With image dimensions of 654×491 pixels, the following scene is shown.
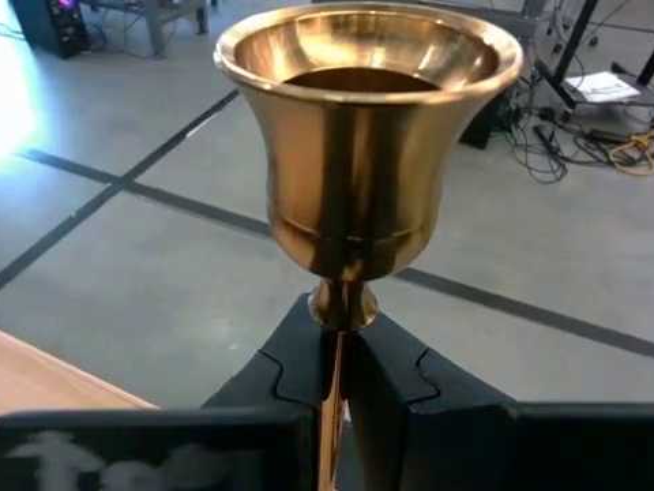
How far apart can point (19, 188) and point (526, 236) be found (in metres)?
2.272

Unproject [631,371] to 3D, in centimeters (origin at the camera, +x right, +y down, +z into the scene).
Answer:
(97.3, 40.4, 148.3)

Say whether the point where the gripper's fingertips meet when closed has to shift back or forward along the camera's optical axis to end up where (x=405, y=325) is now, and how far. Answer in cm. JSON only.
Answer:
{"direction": "forward", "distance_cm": 144.9}

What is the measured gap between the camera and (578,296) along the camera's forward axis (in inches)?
67.17

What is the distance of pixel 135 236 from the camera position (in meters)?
1.779

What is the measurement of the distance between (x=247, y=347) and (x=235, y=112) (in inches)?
62.21

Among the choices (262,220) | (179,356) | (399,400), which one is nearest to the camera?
(399,400)

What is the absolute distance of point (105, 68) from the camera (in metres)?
2.875

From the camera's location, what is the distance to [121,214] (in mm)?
1869

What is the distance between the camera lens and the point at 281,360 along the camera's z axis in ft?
0.233

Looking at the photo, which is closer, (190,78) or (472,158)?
(472,158)

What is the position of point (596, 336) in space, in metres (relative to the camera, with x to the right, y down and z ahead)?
(0.918, 0.310, 1.577)

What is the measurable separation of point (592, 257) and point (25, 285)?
7.255 feet

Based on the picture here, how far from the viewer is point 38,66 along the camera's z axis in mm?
2858

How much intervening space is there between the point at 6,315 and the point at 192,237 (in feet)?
2.332

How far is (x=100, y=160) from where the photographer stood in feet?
6.982

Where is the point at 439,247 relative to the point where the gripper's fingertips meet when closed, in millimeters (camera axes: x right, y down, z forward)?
(452, -10, 1738)

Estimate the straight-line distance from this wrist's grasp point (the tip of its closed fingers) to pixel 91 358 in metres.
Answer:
1.515

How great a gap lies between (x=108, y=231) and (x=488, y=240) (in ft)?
5.203

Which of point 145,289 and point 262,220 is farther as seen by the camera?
point 262,220

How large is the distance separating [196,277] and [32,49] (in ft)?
8.694

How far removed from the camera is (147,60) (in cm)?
299.5

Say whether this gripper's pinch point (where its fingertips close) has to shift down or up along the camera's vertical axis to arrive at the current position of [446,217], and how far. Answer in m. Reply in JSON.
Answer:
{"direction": "up", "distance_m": 0.141}

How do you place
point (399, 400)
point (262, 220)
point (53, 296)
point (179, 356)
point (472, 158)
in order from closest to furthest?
point (399, 400) → point (179, 356) → point (53, 296) → point (262, 220) → point (472, 158)

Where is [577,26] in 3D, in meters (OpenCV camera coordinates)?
(1.387, -1.218, 2.538)

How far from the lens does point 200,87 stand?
2738 millimetres

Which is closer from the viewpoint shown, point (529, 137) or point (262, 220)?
point (262, 220)
